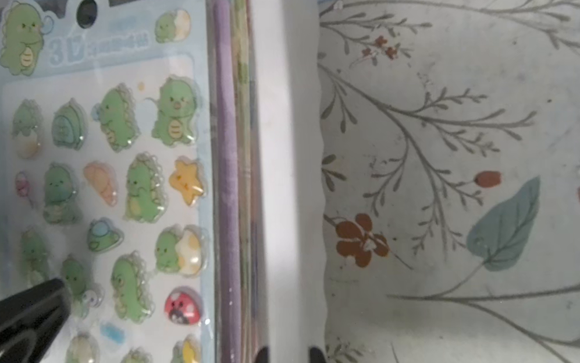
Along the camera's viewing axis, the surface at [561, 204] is 132 mm out.
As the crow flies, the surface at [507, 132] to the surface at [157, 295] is 125 mm.
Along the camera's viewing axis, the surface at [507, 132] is 135 mm out.
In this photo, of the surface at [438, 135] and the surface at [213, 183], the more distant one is the surface at [438, 135].
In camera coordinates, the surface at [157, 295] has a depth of 115 mm.
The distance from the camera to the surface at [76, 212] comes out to 123 mm.
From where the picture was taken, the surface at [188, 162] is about 109 mm away.
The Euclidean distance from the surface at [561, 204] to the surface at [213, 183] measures 115 mm.
